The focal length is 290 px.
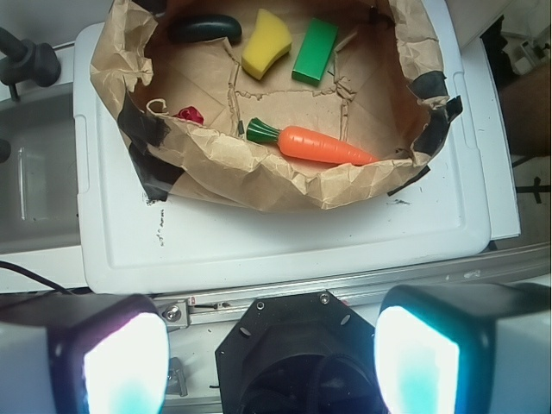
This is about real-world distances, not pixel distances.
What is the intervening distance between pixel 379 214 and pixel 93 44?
0.349 meters

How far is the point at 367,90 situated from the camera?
0.918 feet

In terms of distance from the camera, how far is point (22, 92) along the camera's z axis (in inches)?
11.52

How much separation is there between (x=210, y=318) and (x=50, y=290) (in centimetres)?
16.8

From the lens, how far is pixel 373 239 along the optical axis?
0.272 metres

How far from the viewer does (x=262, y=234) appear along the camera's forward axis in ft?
0.903

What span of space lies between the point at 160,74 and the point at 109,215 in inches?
6.00

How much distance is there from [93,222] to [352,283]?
26.1 cm

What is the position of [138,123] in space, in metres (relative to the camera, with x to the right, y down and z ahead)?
(-0.082, -0.058, 0.185)

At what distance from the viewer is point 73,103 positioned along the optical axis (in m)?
0.286

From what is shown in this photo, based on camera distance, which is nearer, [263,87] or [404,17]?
[404,17]

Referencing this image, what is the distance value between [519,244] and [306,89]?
27.1cm

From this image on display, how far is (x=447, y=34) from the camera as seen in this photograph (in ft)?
0.919

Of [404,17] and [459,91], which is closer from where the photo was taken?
[404,17]

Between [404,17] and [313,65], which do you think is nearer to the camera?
[404,17]

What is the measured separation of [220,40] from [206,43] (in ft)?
0.051

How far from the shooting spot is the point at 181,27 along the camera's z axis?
0.271 metres

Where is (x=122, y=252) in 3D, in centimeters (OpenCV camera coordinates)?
(-13.7, 4.0, 27.7)

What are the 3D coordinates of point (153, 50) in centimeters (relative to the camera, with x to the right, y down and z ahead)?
(-11.4, -16.8, 28.7)

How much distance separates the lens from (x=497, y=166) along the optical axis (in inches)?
10.77

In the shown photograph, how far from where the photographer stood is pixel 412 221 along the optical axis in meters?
0.273
